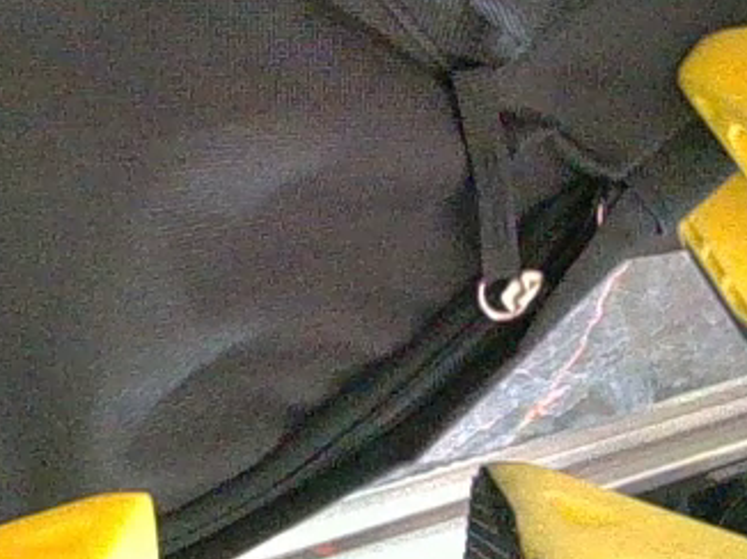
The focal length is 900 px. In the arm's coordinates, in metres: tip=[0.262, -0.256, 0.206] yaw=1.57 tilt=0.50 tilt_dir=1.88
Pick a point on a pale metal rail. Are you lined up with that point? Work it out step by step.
Pale metal rail: at (337, 546)
Where the gripper would land: (60, 191)
Gap right in the image ≈ 0.104 m
Gap up in the image ≈ -0.186 m
Image right, in the arm's axes = (cos(yaw), sin(yaw)) = (cos(1.57), sin(1.57)) = (0.001, 1.000)
Image up, in the arm's axes = (-sin(yaw), cos(yaw)) = (-1.000, 0.001)
Move = gap right × image right + gap up × image up = 0.104 × (0.001, 1.000) + (-0.186) × (-1.000, 0.001) = (0.186, 0.104) m
Target = tip + move = (0.262, -0.256) + (0.186, 0.104) = (0.448, -0.152) m
Length of the move = √(0.186² + 0.104²) = 0.213 m
Lined up (within 0.02 m)? 0.213 ≥ 0.02, so no
